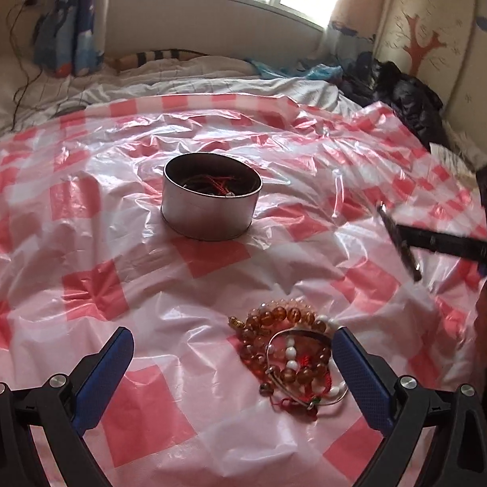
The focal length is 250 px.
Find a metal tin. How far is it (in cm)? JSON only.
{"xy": [198, 215], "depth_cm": 21.2}
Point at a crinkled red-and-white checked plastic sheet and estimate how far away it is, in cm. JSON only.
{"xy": [45, 244], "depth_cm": 17.3}
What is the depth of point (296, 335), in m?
0.175
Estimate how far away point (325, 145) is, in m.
0.432
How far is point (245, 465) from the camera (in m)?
0.098
